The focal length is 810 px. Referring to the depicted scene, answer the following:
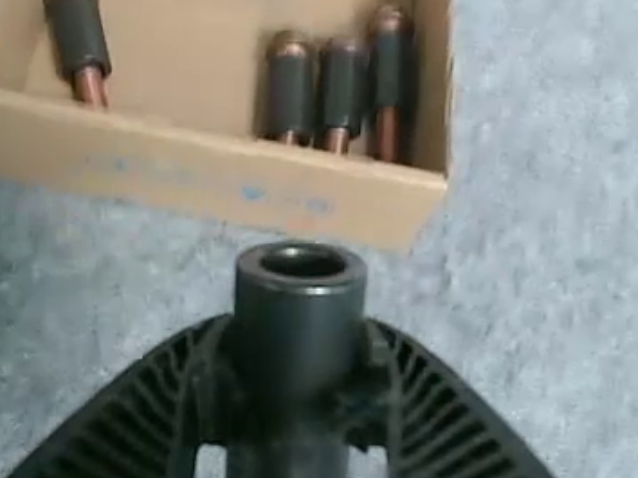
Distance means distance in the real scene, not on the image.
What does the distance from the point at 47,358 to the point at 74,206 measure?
0.05 meters

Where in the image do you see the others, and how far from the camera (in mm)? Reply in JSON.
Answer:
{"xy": [339, 83], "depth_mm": 310}

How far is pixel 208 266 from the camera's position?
0.29m

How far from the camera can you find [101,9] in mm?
321

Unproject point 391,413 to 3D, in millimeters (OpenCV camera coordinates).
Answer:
(9, 23, 107)

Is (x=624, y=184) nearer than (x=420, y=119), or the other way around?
(x=420, y=119)

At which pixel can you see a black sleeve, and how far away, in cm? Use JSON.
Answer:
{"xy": [298, 332], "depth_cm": 11.0}

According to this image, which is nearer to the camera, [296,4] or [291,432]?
[291,432]

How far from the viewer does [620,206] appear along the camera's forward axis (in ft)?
1.11

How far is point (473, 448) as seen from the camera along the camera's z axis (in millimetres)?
99

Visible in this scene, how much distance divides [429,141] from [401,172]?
3.8 centimetres

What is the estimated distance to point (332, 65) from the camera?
1.029 feet

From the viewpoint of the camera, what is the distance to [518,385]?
29.2cm

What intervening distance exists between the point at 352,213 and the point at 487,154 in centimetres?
8.4

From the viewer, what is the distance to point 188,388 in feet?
0.36

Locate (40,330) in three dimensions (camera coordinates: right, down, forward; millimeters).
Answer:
(-89, 29, 265)

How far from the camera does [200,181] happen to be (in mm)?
270

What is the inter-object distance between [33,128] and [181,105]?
7.1 cm

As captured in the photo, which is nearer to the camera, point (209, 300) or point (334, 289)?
point (334, 289)

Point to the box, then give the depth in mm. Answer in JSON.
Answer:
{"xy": [191, 175], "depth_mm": 267}
